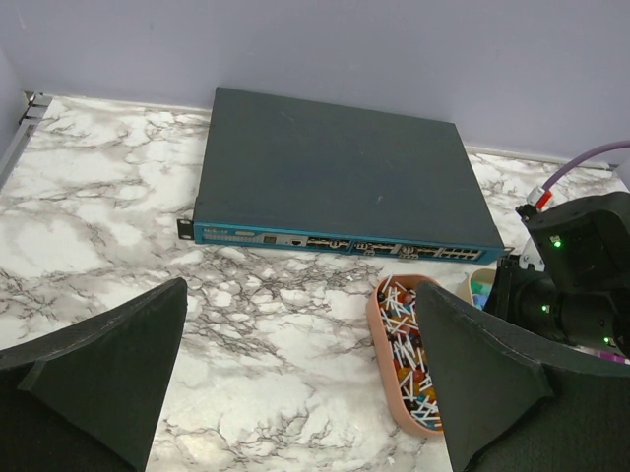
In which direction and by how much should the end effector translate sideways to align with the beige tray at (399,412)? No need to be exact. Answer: right: 0.09 metres
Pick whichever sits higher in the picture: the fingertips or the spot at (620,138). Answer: the spot at (620,138)
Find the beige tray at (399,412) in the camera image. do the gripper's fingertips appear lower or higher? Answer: higher
